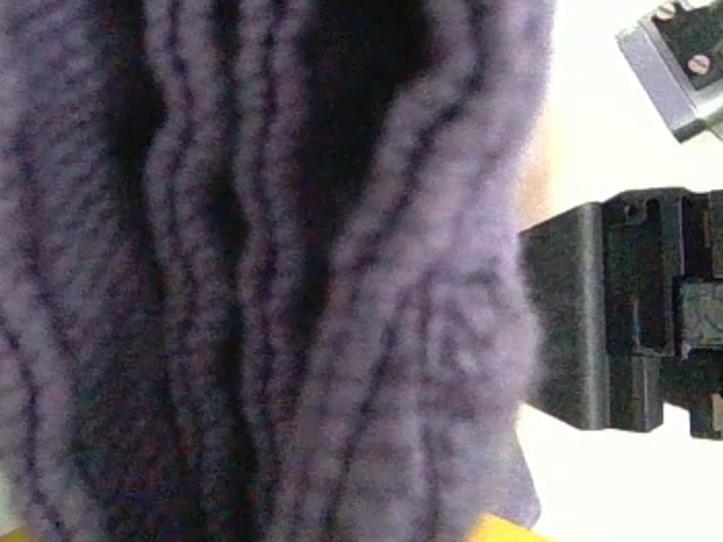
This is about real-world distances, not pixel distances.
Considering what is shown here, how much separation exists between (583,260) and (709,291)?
0.100 feet

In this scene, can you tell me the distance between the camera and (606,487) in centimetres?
34.7

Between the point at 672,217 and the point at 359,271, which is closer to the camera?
the point at 359,271

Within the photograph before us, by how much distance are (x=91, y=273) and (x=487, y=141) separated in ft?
0.092

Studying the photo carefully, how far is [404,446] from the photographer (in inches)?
1.92

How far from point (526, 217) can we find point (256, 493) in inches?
11.14

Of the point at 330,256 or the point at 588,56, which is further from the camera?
the point at 588,56

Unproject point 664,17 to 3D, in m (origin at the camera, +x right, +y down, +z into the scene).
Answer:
(0.089, -0.075, 0.244)

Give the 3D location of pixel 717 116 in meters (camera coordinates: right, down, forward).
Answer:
(0.102, -0.045, 0.241)

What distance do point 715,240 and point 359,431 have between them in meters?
0.183

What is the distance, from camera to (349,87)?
51 millimetres

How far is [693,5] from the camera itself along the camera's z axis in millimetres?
240

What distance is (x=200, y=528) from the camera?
61 mm

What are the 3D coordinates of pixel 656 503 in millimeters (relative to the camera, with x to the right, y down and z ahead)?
(123, 98, 363)

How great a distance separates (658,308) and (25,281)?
0.193 m

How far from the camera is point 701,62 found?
0.239 m

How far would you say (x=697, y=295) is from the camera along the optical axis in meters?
0.211

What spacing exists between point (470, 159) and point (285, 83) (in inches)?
0.52

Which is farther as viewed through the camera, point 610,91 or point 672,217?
point 610,91

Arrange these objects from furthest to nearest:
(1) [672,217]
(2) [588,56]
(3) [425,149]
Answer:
(2) [588,56], (1) [672,217], (3) [425,149]

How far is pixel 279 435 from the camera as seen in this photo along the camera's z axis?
0.183 feet

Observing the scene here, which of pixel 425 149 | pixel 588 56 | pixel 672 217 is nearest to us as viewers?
pixel 425 149

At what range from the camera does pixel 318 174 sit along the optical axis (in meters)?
0.052
